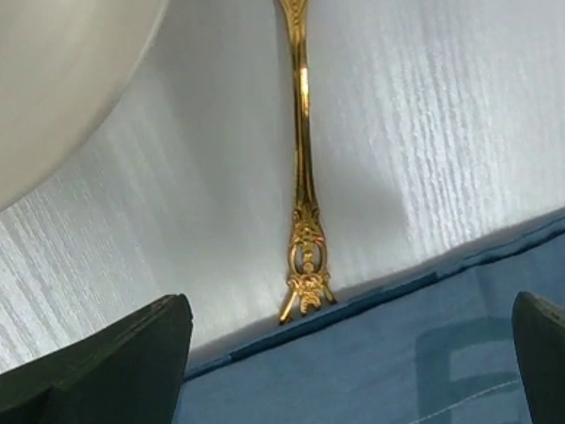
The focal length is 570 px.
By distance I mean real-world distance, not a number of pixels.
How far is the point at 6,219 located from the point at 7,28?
5.0cm

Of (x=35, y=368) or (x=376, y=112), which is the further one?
(x=376, y=112)

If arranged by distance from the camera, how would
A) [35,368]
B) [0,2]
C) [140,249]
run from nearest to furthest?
[35,368] < [0,2] < [140,249]

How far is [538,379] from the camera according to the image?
0.400ft

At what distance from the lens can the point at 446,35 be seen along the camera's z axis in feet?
0.527

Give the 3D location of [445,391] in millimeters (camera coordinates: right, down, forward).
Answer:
(58, 64, 195)

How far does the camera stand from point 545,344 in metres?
0.118

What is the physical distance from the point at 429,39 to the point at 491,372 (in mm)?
117

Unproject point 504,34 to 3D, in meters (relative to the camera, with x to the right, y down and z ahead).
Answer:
(0.065, -0.052, 0.162)

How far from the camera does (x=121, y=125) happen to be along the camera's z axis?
0.518 feet

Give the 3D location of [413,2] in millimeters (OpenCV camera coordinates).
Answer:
(37, -58, 157)

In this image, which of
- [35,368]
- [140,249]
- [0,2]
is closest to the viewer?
[35,368]

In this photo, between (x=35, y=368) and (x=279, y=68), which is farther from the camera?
(x=279, y=68)

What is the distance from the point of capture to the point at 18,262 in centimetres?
16.6

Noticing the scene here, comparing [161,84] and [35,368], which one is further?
[161,84]

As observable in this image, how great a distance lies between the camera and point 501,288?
7.27 inches

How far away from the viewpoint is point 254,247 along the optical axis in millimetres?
172

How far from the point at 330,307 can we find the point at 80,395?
0.324ft

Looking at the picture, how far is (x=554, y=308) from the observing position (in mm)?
124

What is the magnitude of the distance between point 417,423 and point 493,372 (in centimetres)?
3.3

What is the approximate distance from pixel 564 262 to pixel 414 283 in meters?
0.054

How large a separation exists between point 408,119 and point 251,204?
5.3 centimetres

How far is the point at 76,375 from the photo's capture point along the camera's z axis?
9.5 cm
